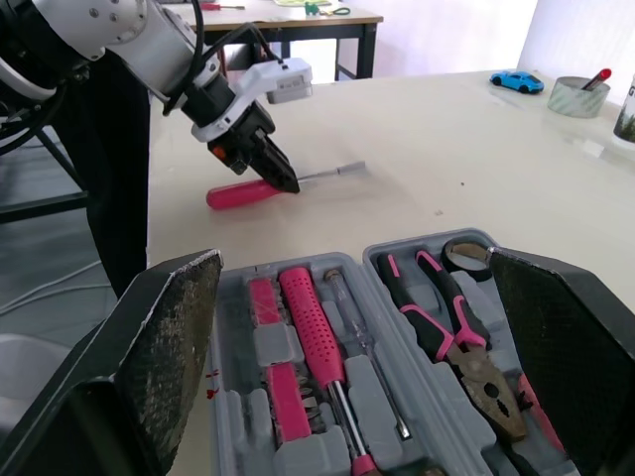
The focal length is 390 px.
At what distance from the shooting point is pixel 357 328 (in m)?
0.268

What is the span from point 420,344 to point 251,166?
23.5 cm

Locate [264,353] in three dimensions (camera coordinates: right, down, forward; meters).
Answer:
(-0.033, 0.074, 0.246)

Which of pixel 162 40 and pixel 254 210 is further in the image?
pixel 254 210

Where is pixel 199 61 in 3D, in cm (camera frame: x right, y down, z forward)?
(-9.6, -14.5, 31.3)

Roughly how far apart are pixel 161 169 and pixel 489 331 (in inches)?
15.76

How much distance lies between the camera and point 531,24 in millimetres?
816

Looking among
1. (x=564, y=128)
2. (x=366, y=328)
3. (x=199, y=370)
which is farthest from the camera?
(x=564, y=128)

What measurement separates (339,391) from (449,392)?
0.067 metres

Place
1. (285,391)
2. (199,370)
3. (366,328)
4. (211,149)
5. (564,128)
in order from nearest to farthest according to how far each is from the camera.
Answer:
1. (199,370)
2. (285,391)
3. (366,328)
4. (211,149)
5. (564,128)

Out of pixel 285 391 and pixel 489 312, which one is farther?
pixel 489 312

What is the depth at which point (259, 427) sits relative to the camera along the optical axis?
8.36 inches

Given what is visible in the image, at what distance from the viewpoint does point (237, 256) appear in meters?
0.345

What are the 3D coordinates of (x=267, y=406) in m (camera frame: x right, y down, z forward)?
(-0.028, 0.098, 0.221)

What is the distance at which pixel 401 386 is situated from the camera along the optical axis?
232 mm

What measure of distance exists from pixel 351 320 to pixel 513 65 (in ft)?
2.853

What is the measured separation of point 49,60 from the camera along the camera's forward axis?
0.913 ft

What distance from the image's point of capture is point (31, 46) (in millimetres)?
269

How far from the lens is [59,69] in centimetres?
28.6

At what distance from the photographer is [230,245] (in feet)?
1.167

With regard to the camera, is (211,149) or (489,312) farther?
(211,149)

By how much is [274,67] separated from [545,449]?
1.130 feet

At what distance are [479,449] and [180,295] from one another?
203mm
